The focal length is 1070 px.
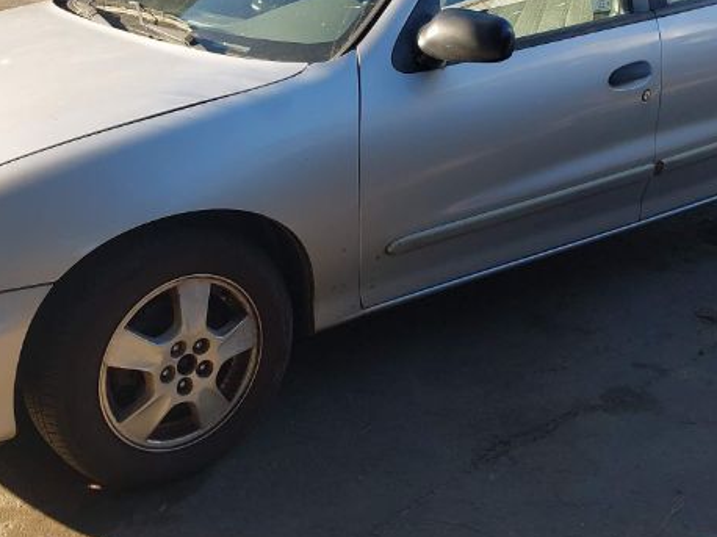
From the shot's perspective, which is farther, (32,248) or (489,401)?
(489,401)

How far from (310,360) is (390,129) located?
0.96 m

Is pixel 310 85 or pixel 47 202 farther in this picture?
pixel 310 85

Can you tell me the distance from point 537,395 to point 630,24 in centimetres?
125

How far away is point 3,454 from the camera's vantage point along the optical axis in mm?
3015

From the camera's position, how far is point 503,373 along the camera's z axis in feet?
11.5

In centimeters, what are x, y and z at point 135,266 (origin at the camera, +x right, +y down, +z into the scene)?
(-53, 0, 254)

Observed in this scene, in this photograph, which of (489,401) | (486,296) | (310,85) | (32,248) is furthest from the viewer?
(486,296)

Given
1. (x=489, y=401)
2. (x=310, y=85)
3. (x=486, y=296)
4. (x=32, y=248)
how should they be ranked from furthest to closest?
1. (x=486, y=296)
2. (x=489, y=401)
3. (x=310, y=85)
4. (x=32, y=248)

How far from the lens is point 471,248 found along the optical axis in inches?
131

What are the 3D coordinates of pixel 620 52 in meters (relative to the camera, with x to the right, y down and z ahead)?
(0.85, -0.70, 3.48)

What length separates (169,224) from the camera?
262 centimetres

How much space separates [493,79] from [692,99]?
3.17 feet

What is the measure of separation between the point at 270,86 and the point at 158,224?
1.61 ft

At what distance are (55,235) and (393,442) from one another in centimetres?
121

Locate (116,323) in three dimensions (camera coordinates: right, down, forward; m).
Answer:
(-0.58, 0.13, 2.55)

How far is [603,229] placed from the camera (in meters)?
3.74

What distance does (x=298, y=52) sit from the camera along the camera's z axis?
296cm

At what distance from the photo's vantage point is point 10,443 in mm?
3064

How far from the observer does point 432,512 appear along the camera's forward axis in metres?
2.84

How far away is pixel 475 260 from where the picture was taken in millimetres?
3375

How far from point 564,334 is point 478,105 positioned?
1.03 metres

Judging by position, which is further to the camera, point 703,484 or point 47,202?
point 703,484
